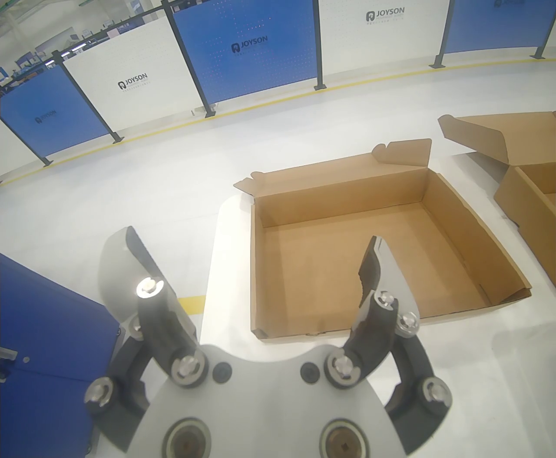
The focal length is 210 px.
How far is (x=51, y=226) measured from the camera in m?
2.005

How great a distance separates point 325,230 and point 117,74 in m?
3.463

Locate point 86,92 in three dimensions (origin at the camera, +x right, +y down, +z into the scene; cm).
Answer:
(-243.3, -181.4, 254.8)

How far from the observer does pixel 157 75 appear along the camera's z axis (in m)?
2.486

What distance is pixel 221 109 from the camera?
2.891 m

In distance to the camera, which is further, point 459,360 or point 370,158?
point 370,158

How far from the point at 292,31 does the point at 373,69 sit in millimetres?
1117

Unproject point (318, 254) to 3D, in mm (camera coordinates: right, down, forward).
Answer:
(84, 44, 355)

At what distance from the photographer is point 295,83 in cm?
263.8

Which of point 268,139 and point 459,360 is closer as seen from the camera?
point 459,360

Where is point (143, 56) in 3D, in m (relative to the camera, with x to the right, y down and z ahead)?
(-1.489, -2.043, 2.304)

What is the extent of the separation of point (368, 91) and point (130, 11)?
2.849 m

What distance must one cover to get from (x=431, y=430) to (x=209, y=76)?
326.9 centimetres

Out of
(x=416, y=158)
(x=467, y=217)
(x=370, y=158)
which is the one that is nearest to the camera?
(x=467, y=217)

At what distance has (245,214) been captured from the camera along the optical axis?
1.495 feet

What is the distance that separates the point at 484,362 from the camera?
218 mm

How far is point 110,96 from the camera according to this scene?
103.26 inches

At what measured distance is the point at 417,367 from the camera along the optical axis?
0.067m

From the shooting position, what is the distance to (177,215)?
1.683m

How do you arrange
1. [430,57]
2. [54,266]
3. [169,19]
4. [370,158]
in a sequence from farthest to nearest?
1. [430,57]
2. [169,19]
3. [54,266]
4. [370,158]

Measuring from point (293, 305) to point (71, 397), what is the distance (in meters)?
1.137

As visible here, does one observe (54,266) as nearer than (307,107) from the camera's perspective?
Yes

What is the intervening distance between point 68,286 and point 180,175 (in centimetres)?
128.7
